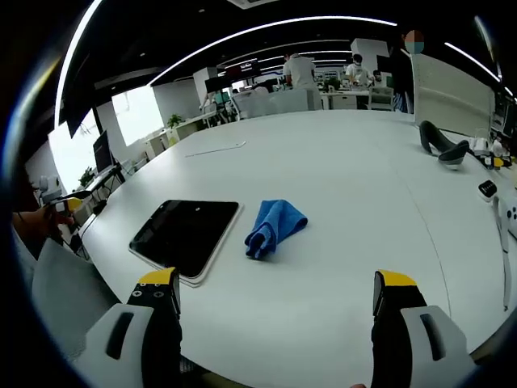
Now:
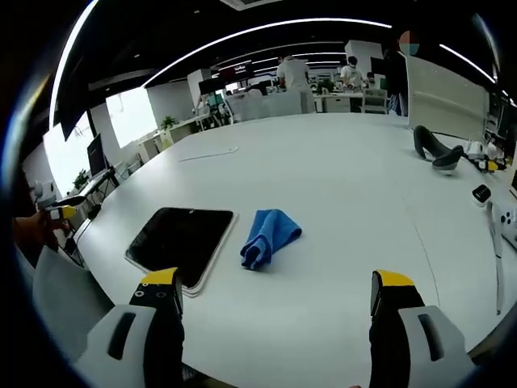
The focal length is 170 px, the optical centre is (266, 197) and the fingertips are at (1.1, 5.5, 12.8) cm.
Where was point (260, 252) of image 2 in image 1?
[265, 240]
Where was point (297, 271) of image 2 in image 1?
[302, 261]
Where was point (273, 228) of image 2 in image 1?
[278, 217]
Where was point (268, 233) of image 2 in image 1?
[273, 221]
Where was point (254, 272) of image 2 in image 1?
[258, 261]
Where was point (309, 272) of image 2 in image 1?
[315, 262]
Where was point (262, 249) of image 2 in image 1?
[266, 236]
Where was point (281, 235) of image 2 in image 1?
[287, 224]
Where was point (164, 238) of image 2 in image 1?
[168, 230]
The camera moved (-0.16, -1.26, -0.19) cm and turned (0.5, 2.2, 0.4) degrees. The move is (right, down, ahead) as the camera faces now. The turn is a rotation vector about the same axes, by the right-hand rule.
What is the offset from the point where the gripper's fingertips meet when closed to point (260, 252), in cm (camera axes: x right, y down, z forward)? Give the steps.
Match in image 1: (265, 240)
Lens distortion: too large to triangulate
Estimated depth ≈ 18.6 cm
Right of the camera ≈ -0.7 cm
Down from the camera ≈ 6.3 cm
Offset = (right, down, depth) - fingertips = (-0.7, 6.3, 18.6) - (1.1, 5.5, 12.8) = (-1.8, 0.8, 5.8) cm
Would closing now pinch that exact spot? no
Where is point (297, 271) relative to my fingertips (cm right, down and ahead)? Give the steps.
Match in image 1: (302, 261)
Lens distortion: small
Corrected for the turn = (302, 261) rotated by (-0.5, -2.2, -0.4) degrees = (296, 262)
Disparity in y = 262 - 271 = -9 px, too small to triangulate
Estimated depth ≈ 19.0 cm
Right of the camera ≈ 3.8 cm
Down from the camera ≈ 9.0 cm
Offset = (right, down, depth) - fingertips = (3.8, 9.0, 19.0) - (1.1, 5.5, 12.8) = (2.7, 3.5, 6.2) cm
Would closing now pinch that exact spot? no
